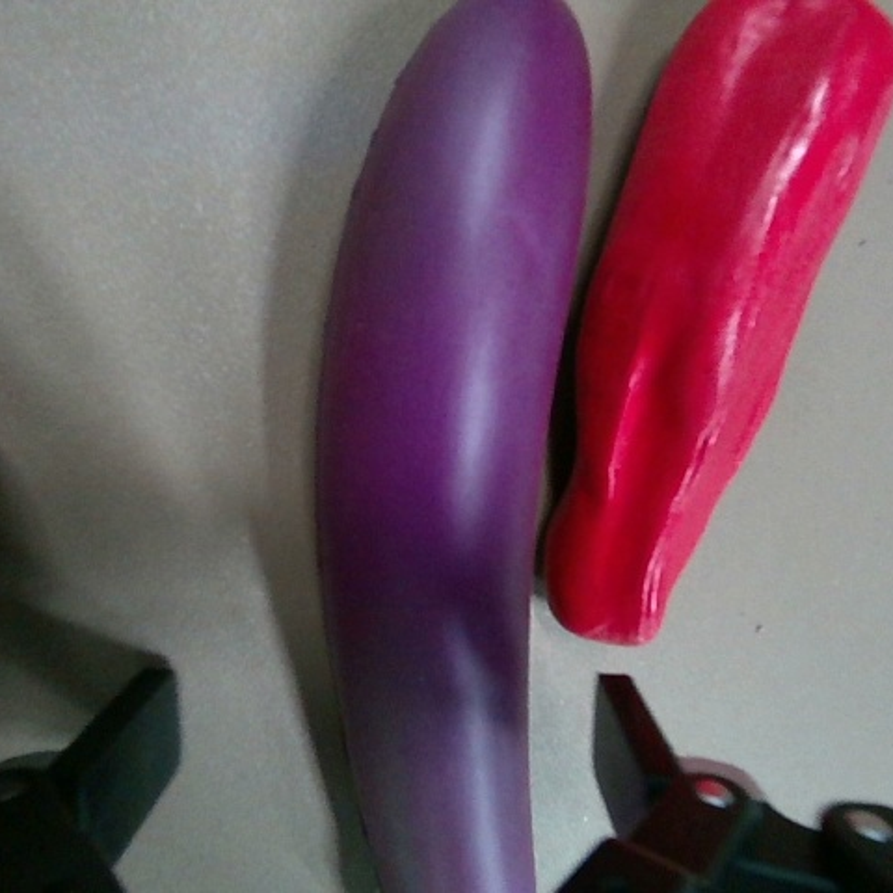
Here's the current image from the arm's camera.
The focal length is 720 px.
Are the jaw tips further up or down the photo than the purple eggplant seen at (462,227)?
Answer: down
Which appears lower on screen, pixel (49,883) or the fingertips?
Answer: pixel (49,883)
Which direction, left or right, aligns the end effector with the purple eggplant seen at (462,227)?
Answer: right
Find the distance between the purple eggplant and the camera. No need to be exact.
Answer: 11 centimetres
